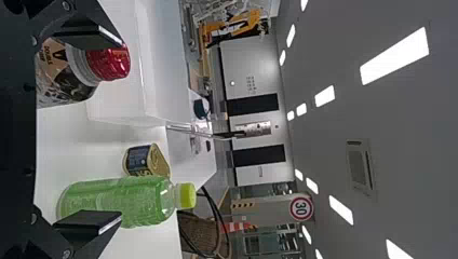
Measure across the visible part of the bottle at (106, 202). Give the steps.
Actual size ≈ 15.3 cm
Opposite edges: (59, 202), (194, 202)
Size in pixels = 194 - 59 = 135 px
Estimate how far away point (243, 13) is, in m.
5.04
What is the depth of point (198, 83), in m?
4.77
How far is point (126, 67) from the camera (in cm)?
19.3
